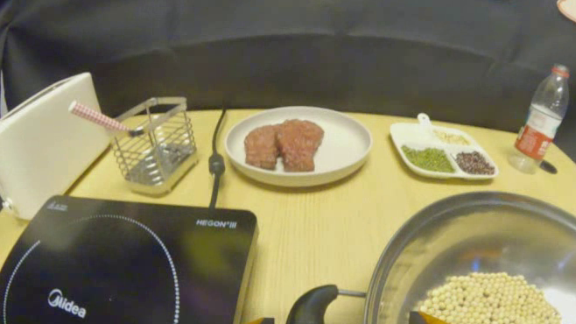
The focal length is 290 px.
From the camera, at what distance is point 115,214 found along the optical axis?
0.223 meters

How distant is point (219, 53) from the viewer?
0.483m

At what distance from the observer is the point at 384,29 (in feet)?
1.372

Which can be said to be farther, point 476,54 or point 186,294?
point 476,54

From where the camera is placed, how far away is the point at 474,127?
0.492 m

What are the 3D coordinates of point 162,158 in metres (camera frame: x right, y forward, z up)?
(-0.164, 0.340, 0.010)

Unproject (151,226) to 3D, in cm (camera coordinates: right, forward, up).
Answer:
(-11.6, 21.1, -5.6)

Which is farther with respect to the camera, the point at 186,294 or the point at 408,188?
the point at 408,188

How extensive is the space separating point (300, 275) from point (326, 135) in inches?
10.36

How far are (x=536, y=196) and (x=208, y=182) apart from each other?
475mm

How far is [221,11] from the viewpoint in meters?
0.437

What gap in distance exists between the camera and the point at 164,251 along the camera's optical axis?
7.38 inches

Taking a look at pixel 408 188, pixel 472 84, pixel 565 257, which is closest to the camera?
pixel 565 257

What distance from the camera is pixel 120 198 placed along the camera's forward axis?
1.097 ft

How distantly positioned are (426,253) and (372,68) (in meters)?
0.393

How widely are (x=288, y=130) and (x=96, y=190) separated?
30.7 centimetres

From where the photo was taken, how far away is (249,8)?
43.1 centimetres

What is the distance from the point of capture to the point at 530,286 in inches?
6.27

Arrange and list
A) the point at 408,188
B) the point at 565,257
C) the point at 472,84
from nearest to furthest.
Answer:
1. the point at 565,257
2. the point at 408,188
3. the point at 472,84

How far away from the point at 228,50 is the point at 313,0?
0.597 feet

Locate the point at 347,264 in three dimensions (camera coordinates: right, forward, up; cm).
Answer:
(5.1, 22.9, -10.4)

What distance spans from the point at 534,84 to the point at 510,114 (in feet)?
0.327

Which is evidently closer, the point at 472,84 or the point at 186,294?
the point at 186,294
